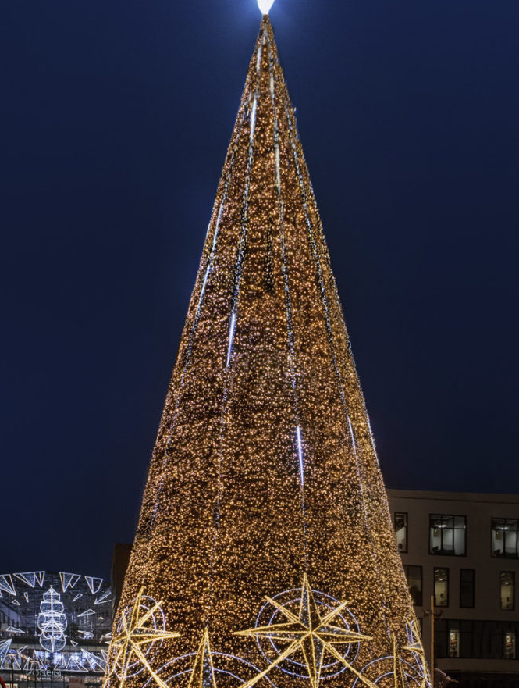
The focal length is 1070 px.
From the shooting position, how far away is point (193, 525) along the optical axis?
18601 mm

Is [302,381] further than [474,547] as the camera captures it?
No

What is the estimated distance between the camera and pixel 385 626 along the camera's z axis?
18625 millimetres

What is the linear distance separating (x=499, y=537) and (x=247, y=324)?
33.4 meters

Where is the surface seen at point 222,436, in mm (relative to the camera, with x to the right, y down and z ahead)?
(-668, 1657, 19004)

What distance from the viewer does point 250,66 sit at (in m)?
21.4

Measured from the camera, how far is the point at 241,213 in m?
20.3

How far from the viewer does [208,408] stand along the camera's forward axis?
19.3 metres

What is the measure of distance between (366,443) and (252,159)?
5.86m

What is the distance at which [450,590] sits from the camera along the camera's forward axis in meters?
48.5

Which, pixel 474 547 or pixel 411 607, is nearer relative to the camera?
pixel 411 607

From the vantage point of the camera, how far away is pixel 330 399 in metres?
19.5

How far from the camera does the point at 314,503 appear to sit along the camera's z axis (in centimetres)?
1865

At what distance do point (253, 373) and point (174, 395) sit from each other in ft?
5.71

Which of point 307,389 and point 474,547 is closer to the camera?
point 307,389

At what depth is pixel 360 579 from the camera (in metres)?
18.5

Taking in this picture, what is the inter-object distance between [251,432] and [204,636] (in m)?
3.60

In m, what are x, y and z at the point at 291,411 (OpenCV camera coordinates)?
(0.57, 1.20, 19.11)

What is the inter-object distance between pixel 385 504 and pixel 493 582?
30.8m

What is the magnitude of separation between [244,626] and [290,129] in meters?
9.56

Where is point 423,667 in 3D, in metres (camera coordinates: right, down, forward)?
(2.99, 5.89, 19.38)
